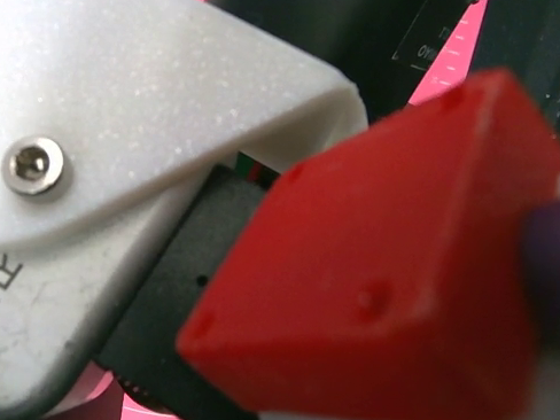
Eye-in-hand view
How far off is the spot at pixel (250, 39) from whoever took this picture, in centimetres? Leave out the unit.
4.9
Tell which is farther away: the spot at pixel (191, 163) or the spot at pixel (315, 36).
spot at pixel (315, 36)
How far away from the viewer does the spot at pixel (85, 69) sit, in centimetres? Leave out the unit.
4.5
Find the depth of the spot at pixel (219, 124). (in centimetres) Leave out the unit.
4.6
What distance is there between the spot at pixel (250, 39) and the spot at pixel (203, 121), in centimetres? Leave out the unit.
1.0
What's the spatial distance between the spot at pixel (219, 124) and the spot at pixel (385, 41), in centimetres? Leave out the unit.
6.8
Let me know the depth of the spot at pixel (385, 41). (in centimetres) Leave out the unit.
10.4
